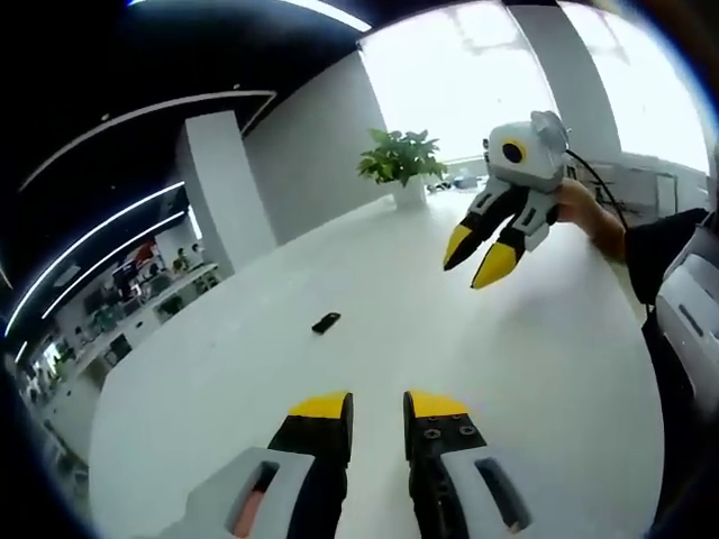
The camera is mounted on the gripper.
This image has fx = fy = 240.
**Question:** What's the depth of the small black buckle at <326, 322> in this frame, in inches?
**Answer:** Around 12.2 inches.

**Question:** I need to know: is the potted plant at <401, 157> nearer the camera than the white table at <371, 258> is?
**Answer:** No.

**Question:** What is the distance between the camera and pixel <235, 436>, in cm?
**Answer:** 16.3 centimeters.

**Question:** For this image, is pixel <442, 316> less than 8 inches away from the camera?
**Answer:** No.

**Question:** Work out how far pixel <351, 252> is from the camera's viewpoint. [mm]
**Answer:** The depth is 593 millimeters.

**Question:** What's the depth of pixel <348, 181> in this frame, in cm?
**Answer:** The camera is 262.8 centimeters from pixel <348, 181>.

